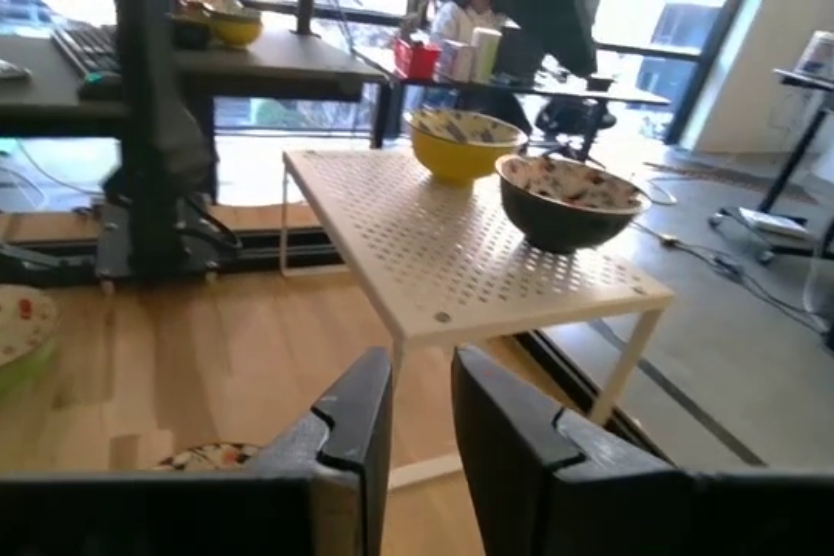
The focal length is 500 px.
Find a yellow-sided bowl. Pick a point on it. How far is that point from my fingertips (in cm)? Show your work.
Where the fingertips would meet: pixel (427, 364), depth ≈ 10.9 cm
Yellow-sided bowl: pixel (456, 152), depth ≈ 46.6 cm
Forward = object depth - fingertip depth = 46.6 - 10.9 = 35.7 cm
Right of the fingertips ≈ 6.1 cm
Down from the fingertips ≈ -13.6 cm
Total distance = √(forward² + right² + down²) = √(35.7² + 6.1² + (-13.6)²) = 38.7 cm
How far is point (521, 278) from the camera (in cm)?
36.5
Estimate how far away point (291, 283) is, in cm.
59.7
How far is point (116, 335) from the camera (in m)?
0.478
